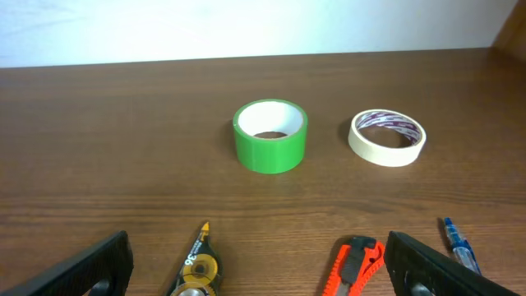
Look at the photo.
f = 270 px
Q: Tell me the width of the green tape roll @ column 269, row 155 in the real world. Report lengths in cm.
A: 8 centimetres.
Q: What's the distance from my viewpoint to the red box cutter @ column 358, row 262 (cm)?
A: 23 centimetres.
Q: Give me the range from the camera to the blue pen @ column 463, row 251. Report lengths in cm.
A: 23 centimetres.
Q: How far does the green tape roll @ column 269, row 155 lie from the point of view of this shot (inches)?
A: 12 inches.
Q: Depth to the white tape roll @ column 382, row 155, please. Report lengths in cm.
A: 32 centimetres.
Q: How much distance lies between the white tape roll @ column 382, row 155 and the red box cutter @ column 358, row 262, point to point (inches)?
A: 6 inches.
